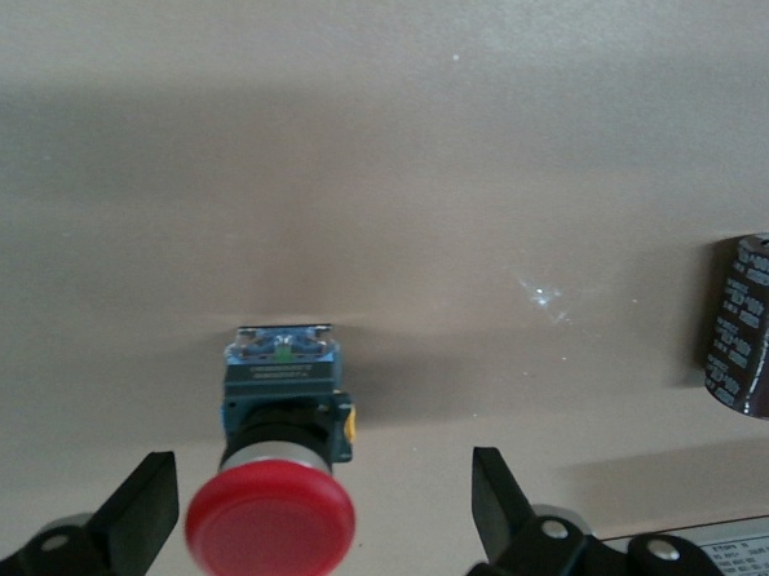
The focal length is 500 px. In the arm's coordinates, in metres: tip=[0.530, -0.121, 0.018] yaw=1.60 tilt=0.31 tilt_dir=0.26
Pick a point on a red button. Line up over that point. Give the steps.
Red button: pixel (270, 517)
Spot straight below the gripper: (328, 460)
Error right in the picture: about -0.013 m
Error up in the picture: about 0.020 m (measured in the arm's xy plane; from this camera angle, the point appears below the landing spot)
Picture right, in the arm's axes = (cos(yaw), sin(yaw)) = (cos(1.60), sin(1.60)) = (-0.029, 1.000)
Picture up, in the arm's axes = (-sin(yaw), cos(yaw)) = (-1.000, -0.029)
Move = error right * picture right + error up * picture up = -0.013 * (-0.029, 1.000) + 0.020 * (-1.000, -0.029) = (-0.020, -0.014) m
Goal = tip + move = (0.530, -0.121) + (-0.020, -0.014) = (0.510, -0.135) m
Distance to move = sqrt((-0.020)^2 + (-0.014)^2) = 0.024 m
Lined up before the move (within 0.02 m)? 0.024 >= 0.02, so no
